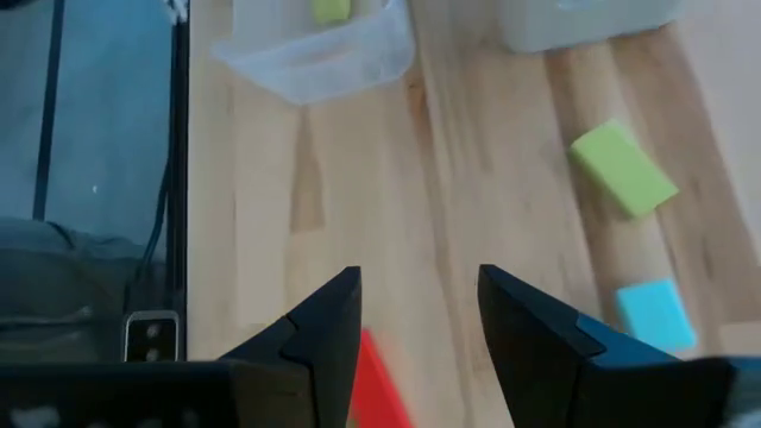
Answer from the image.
Prompt: If the box drawn around the yellow-green block at (609, 153) is expanded until it covers the long red block at (378, 411) too, which vertical edge of the box stays where it was, the left or right one?
A: right
B: left
Response: A

Prompt: Seen from the camera, does reaching the yellow-green block at (609, 153) from its right put the hand between the long red block at (378, 411) and the yellow-green block at (609, 153)?
A: yes
B: no
Response: B

